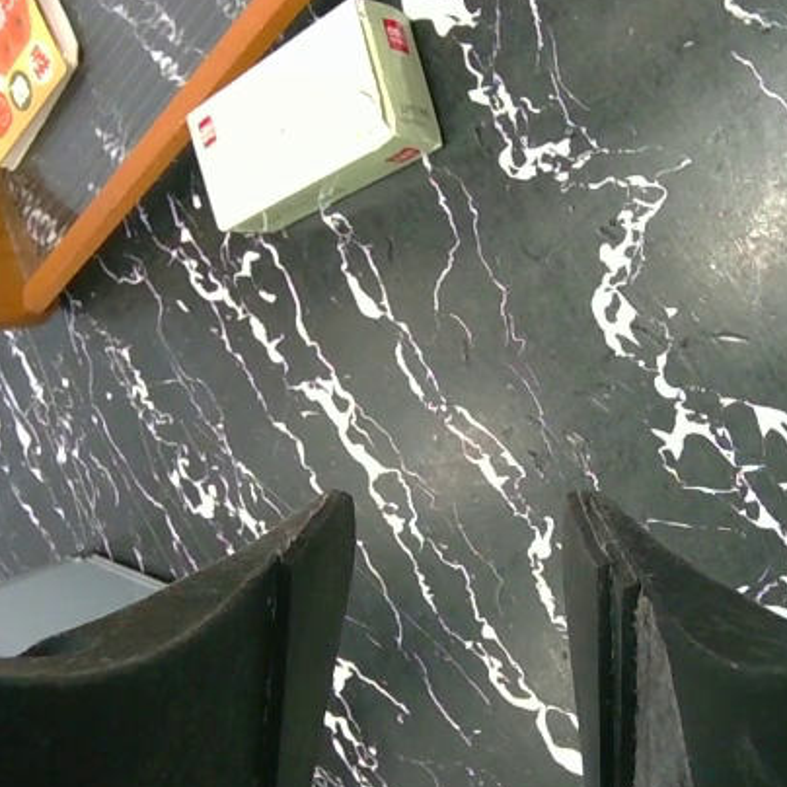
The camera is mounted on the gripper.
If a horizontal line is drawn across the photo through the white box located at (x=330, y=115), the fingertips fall below it.
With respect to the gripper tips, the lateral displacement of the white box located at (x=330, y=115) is 5.5 centimetres left.
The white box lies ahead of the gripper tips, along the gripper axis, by 20.1 centimetres.
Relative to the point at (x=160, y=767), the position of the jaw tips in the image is higher.
